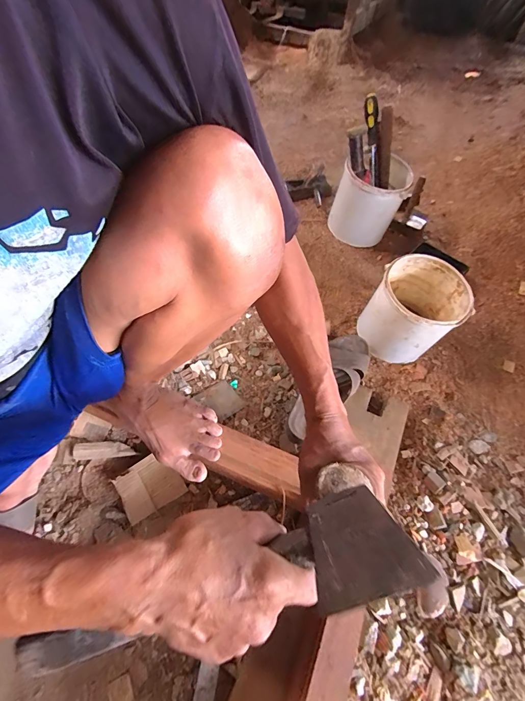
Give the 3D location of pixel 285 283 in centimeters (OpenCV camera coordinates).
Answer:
(2.8, -8.0, 40.4)

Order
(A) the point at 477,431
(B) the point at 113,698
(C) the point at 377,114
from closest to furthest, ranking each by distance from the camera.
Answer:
(B) the point at 113,698
(A) the point at 477,431
(C) the point at 377,114

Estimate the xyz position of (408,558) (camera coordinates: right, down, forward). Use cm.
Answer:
(9.4, 13.3, 21.5)

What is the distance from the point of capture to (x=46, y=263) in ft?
0.73

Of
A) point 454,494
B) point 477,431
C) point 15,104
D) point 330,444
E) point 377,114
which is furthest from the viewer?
point 377,114

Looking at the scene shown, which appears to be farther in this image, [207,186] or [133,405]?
[133,405]

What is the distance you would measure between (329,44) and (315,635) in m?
2.31

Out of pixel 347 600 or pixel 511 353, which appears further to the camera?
pixel 511 353

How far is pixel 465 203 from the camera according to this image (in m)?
1.10

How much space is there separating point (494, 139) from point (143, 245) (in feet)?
5.46

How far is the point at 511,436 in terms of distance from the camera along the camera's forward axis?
72.7 cm

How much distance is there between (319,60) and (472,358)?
1.77 meters

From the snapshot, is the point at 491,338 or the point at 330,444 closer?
the point at 330,444

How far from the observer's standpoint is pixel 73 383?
0.38 meters

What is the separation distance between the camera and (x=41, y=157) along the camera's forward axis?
0.603 feet

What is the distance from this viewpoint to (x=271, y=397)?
0.74 metres

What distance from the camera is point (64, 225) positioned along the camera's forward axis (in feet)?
0.71

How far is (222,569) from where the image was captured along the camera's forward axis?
0.758 ft

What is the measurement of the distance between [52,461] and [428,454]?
2.396 ft

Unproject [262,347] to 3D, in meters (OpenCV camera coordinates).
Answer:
(0.001, -0.007, 0.823)

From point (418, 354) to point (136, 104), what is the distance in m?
0.71

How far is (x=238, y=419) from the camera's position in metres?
0.71

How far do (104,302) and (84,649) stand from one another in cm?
27.8
